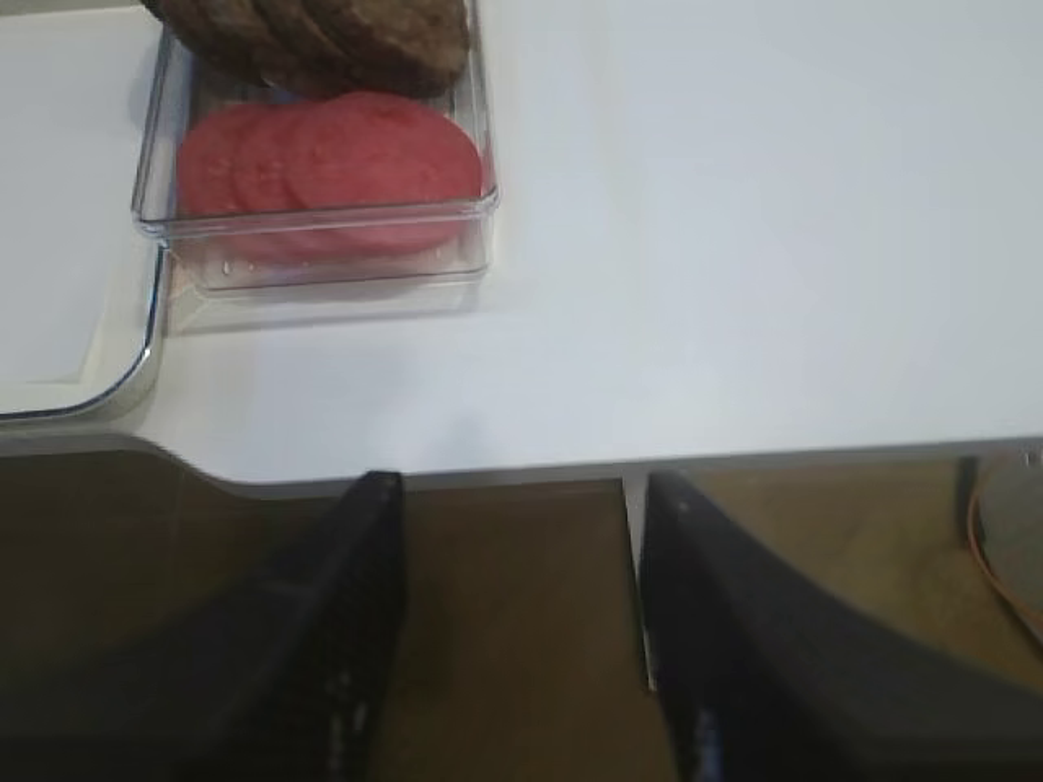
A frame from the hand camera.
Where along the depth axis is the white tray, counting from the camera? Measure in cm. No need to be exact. about 33 cm
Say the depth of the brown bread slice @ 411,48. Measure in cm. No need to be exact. about 34 cm
